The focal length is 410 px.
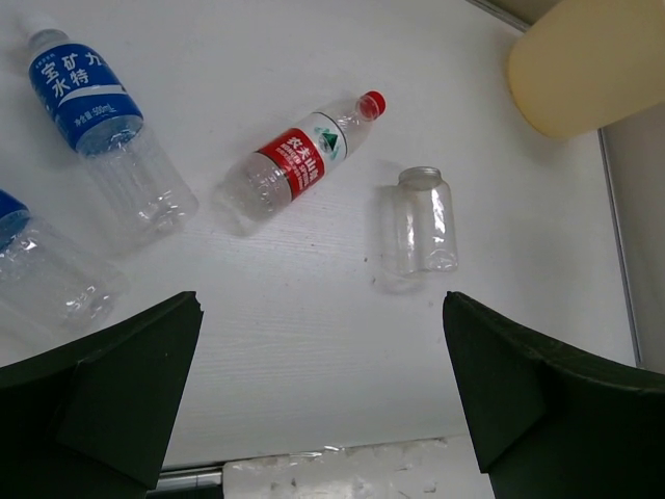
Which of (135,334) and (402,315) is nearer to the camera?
(135,334)

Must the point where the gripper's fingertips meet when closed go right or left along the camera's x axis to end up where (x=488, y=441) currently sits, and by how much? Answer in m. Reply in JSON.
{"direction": "right", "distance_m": 0.047}

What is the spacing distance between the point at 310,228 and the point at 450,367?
9.85 inches

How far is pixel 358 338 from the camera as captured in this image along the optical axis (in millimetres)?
459

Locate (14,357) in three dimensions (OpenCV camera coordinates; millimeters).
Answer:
(-249, 79, 311)

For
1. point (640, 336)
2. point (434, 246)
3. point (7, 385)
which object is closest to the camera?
point (7, 385)

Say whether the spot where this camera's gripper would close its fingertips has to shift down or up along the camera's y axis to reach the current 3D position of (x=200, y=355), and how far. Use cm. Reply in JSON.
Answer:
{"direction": "down", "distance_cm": 7.6}

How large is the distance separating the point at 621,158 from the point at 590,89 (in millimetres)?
315

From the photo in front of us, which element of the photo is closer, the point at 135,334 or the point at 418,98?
the point at 135,334

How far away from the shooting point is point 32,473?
0.231ft

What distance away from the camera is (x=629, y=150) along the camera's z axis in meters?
0.827

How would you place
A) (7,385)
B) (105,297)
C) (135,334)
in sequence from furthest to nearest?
(105,297) > (135,334) > (7,385)

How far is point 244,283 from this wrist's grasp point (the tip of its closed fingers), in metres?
0.275

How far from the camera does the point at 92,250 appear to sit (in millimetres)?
352

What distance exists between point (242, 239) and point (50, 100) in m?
0.197

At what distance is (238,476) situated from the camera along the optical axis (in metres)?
0.369

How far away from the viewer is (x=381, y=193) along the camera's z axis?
518 millimetres

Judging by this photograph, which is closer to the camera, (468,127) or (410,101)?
(410,101)

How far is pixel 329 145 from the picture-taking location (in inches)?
16.61

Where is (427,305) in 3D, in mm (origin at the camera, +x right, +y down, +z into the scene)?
(117, 63, 516)

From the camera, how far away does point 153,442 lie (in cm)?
11.3

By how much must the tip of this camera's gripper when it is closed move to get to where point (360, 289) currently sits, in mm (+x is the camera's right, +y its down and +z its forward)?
(34, 23, 324)

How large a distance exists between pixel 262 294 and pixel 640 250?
2.543ft

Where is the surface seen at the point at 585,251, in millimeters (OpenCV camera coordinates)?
(441, -8, 710)

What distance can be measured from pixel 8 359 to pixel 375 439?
34.5cm

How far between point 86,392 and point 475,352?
0.097 m

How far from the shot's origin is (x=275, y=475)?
38.2 centimetres
